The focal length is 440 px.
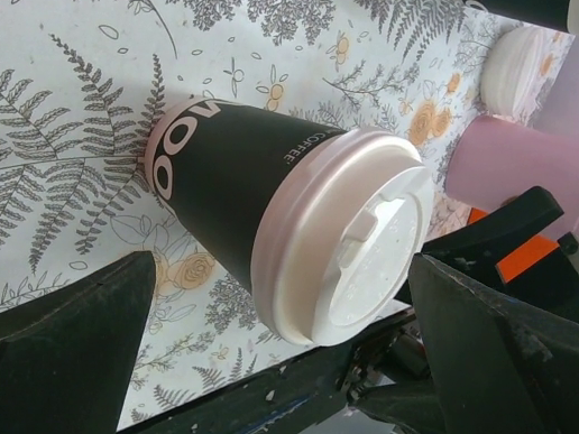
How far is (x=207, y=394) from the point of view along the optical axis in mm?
348

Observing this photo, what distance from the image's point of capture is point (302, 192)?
0.137 m

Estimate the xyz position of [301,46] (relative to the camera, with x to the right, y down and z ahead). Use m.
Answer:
(0.007, -0.100, 0.256)

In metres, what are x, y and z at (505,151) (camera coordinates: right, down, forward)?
(0.226, -0.068, 0.459)

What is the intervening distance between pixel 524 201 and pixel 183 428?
29.2 centimetres

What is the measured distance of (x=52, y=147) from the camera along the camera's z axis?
179 millimetres

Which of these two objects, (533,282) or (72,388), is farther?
(533,282)

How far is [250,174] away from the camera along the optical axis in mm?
155

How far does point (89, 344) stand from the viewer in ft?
0.331

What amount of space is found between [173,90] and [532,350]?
0.184 metres

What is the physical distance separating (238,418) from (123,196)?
0.873 feet

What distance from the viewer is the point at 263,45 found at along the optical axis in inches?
9.26

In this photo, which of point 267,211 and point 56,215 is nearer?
point 267,211

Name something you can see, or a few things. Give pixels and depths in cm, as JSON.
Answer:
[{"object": "cup", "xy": [240, 191], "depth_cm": 15.5}]

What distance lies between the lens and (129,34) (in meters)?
0.182

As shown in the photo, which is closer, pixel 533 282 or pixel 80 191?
pixel 80 191

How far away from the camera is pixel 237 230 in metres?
0.153

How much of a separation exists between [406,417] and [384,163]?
122 millimetres
